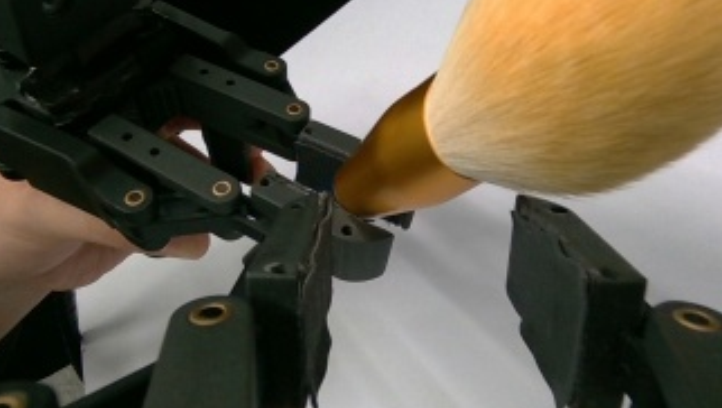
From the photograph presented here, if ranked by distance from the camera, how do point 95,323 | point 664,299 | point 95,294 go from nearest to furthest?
point 664,299, point 95,323, point 95,294

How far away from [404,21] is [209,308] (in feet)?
1.312

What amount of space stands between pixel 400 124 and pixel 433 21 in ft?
1.068

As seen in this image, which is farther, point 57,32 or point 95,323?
point 95,323

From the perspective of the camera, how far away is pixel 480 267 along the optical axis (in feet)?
0.699

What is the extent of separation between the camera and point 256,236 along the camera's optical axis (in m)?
0.141

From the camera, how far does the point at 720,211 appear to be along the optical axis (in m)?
0.176

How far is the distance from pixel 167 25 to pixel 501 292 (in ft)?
0.529

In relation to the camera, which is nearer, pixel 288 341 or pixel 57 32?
pixel 288 341

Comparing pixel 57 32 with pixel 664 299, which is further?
pixel 664 299

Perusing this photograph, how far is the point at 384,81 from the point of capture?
36.8cm

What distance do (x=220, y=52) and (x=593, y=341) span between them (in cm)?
14.7

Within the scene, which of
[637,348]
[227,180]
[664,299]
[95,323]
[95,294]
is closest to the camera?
[637,348]

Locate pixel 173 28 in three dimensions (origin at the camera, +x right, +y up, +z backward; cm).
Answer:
(-6.4, 6.1, -16.8)

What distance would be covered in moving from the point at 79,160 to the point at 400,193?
87mm

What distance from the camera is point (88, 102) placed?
0.468 ft

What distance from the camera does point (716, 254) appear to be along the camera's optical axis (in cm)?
16.7

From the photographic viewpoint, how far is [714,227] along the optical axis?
173mm

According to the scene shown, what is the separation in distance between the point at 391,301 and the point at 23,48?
0.165 meters

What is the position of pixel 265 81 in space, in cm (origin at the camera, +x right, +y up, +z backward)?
(-3.2, 4.2, -16.6)

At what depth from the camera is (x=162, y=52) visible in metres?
0.163

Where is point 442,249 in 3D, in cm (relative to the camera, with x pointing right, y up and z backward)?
(3.9, -2.2, -23.0)

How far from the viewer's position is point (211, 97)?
0.530ft
